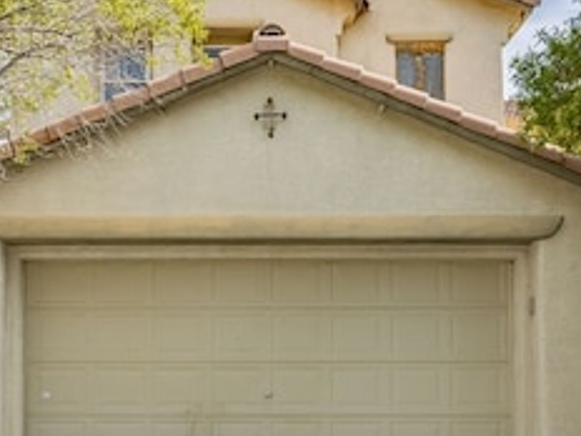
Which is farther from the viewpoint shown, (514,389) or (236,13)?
(236,13)

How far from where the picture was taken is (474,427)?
33.6 feet

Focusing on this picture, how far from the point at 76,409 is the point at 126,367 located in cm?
75

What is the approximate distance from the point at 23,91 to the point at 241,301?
3347 mm

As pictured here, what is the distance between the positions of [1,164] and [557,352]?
6.17 meters

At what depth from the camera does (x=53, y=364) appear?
1016cm

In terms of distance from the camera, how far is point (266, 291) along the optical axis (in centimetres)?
1035

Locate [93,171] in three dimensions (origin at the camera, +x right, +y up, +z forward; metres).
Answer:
(-2.09, 0.48, 9.57)

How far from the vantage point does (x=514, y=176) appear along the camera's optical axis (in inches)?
382

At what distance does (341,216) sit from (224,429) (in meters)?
2.82

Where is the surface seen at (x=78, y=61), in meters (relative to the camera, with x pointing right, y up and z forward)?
(-2.12, 1.56, 9.10)

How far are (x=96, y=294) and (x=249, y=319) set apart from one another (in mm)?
1778

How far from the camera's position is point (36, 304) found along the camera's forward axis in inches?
403

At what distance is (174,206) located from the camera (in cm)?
953

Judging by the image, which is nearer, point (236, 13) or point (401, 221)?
point (401, 221)

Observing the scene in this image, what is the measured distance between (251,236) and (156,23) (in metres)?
2.49

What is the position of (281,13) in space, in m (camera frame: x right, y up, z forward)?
(-0.14, 3.04, 13.75)

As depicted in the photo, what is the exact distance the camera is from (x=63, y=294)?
404 inches

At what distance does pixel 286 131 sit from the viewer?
964cm

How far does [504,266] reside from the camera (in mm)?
10394
